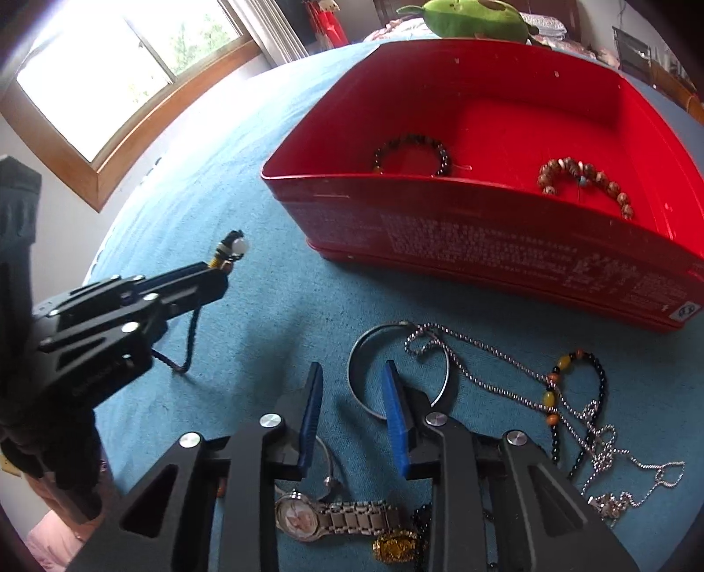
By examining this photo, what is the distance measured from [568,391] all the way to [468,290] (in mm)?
75

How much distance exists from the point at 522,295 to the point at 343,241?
0.096 meters

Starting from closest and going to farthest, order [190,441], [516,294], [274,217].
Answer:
[190,441], [516,294], [274,217]

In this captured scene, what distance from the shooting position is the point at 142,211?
36.5 cm

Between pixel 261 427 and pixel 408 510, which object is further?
pixel 408 510

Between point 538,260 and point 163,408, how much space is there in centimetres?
26.5

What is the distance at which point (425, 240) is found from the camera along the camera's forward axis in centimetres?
11.1

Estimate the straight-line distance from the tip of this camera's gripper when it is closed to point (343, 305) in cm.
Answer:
4.0

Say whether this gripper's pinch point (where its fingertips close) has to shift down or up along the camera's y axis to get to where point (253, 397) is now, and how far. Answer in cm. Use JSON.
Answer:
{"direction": "down", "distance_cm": 2.1}

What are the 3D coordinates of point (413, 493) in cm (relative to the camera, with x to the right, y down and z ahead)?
(2.9, 9.0, 10.0)

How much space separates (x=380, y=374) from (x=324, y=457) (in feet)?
0.171

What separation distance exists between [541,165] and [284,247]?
0.200 m

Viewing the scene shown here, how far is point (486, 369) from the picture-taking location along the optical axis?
4.42 inches

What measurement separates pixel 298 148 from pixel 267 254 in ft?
0.267

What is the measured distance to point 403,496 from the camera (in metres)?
0.101

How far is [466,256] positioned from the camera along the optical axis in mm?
109

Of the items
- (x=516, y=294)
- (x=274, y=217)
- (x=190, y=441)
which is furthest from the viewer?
(x=274, y=217)

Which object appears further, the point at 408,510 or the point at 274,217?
the point at 274,217

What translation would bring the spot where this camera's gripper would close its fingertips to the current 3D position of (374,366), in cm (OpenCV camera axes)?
(1.0, -0.4, 0.2)

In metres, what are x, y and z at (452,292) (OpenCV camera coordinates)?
(0.052, -0.004, 0.133)

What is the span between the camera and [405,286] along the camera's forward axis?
14.3 cm

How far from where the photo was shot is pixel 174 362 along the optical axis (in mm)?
180

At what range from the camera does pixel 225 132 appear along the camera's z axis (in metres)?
0.359

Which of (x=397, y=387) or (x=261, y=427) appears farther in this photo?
(x=397, y=387)

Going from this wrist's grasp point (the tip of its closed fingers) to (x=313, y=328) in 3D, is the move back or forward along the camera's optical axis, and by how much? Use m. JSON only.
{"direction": "forward", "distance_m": 0.022}

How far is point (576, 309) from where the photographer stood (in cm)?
10.3

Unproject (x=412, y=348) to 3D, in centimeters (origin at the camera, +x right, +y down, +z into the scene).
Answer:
(3.0, 2.3, 12.9)
